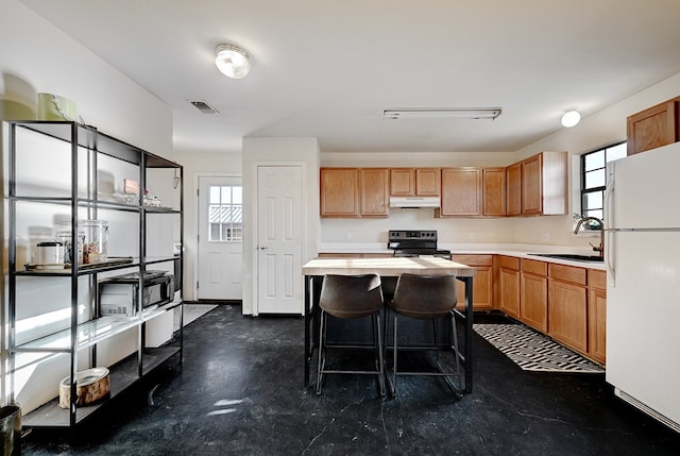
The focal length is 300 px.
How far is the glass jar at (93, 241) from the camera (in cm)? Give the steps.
Edges: (93, 219), (93, 264)
Real size ≈ 30.6 cm
Size in pixels = 264 - 219 = 45 px
Distance from the camera = focal length × real size / size in pixels = 300 × 30.6 / 45 = 204.0 cm
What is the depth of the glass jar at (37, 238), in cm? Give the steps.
Edges: (36, 225), (36, 264)
Real size ≈ 23.4 cm
Size in pixels = 264 - 225 = 39 px
Distance from the camera = focal length × real size / size in pixels = 300 × 23.4 / 39 = 180.0 cm
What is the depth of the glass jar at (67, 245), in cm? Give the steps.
Edges: (70, 230), (70, 264)
Real size ≈ 21.1 cm
Size in pixels = 264 - 230 = 34 px
Distance from the camera = focal length × real size / size in pixels = 300 × 21.1 / 34 = 186.2 cm
